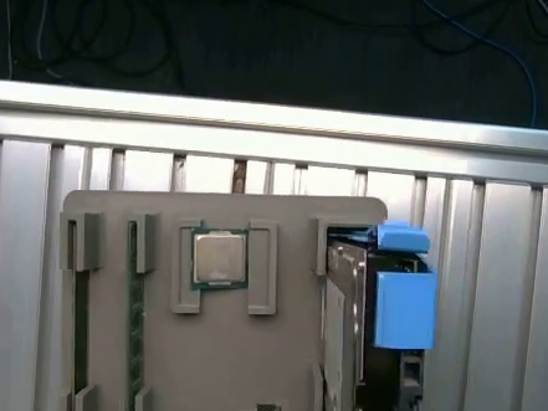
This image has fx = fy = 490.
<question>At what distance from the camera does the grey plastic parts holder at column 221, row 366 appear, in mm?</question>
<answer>Close to 312 millimetres.</answer>
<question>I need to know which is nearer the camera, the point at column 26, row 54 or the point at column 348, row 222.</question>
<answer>The point at column 348, row 222.</answer>
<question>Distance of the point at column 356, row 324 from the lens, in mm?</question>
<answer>Looks like 173 millimetres.</answer>
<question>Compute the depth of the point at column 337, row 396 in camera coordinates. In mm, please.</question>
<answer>Roughly 219 millimetres from the viewpoint.</answer>
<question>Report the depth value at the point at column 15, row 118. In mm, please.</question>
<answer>The depth is 331 millimetres.</answer>
